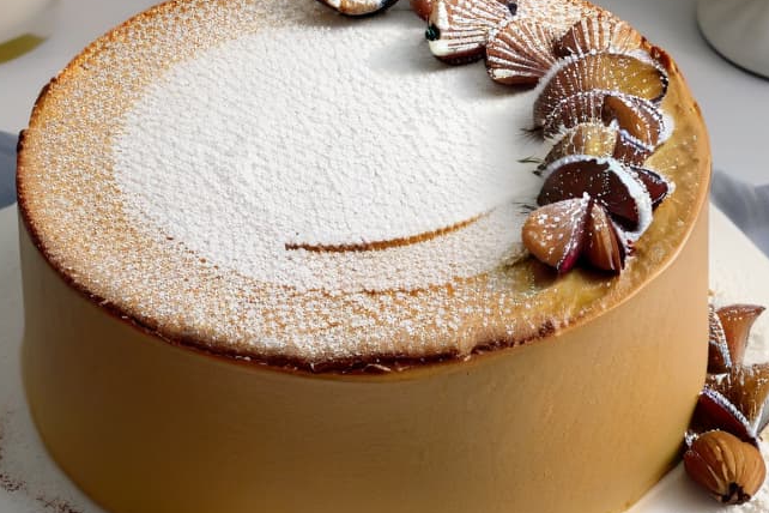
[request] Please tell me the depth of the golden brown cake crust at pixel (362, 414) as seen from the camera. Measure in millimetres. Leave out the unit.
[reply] 674
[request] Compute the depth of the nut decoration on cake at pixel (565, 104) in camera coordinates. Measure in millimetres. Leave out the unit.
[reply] 724
